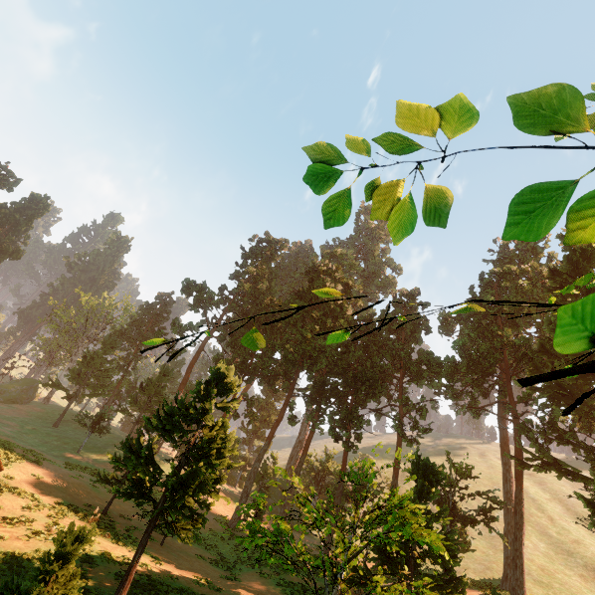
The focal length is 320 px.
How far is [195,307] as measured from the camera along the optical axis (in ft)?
149

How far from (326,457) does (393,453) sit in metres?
36.3

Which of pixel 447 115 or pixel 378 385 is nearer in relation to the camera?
pixel 447 115

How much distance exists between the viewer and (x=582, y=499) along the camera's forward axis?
17.8 m

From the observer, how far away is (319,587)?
789 inches

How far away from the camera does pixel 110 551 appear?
15123 millimetres

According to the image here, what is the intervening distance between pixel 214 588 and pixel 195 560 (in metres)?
5.73

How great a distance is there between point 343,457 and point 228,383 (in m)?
20.9

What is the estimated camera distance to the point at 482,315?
33.8 metres

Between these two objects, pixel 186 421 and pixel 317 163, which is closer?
pixel 317 163

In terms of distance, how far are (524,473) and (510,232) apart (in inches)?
3169

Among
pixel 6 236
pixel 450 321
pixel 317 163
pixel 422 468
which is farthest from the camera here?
pixel 6 236

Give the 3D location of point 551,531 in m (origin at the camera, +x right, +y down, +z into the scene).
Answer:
(31.37, 28.92, 38.74)

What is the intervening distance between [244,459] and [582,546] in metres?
42.8

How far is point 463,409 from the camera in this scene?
38.7 meters

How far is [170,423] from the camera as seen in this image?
12.5m

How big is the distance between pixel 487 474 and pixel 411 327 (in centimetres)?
3972

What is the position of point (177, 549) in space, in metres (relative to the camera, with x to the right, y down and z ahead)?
(-7.75, 16.36, 20.44)

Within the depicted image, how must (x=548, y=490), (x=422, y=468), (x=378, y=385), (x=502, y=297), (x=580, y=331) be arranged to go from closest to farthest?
(x=580, y=331), (x=422, y=468), (x=378, y=385), (x=502, y=297), (x=548, y=490)

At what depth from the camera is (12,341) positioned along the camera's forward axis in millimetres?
79453

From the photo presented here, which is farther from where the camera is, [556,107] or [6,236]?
[6,236]

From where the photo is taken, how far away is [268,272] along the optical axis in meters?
47.7

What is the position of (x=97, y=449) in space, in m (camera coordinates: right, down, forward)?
(-23.78, 18.06, 37.67)
